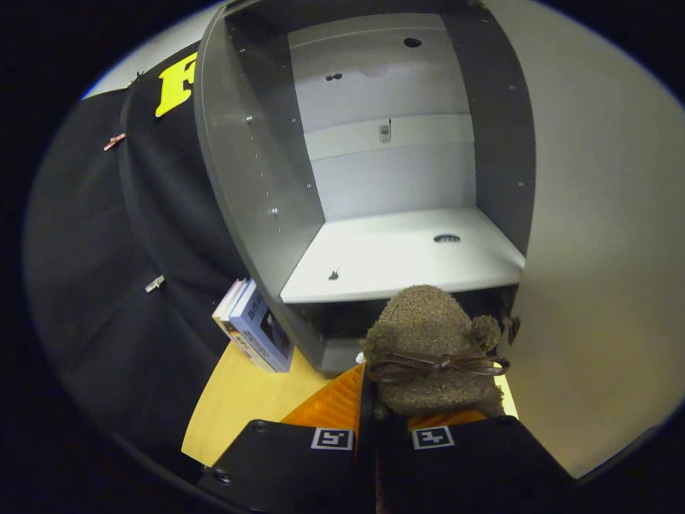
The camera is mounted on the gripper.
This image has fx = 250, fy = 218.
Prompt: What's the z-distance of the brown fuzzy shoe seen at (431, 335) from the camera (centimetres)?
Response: About 11.4 cm

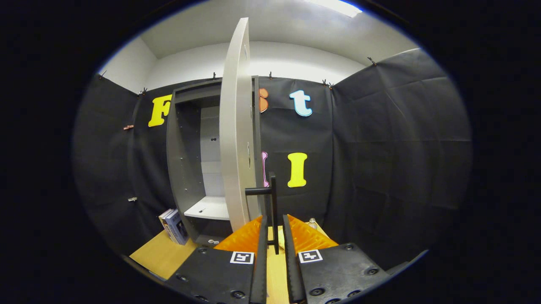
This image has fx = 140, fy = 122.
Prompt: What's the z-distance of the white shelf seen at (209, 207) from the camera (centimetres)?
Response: About 55.7 cm

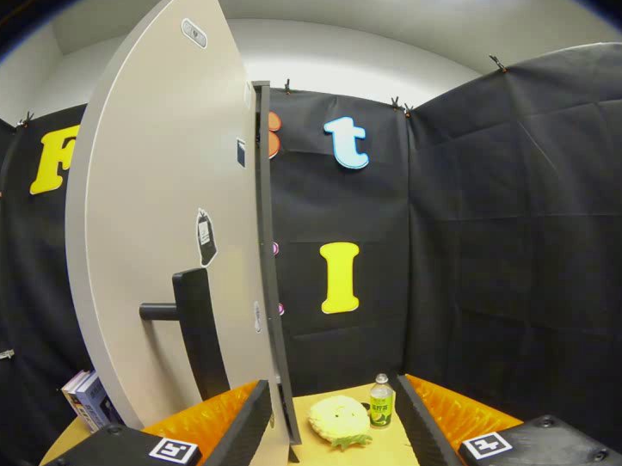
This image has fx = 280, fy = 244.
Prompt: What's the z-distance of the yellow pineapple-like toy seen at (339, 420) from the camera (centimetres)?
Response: About 58.8 cm

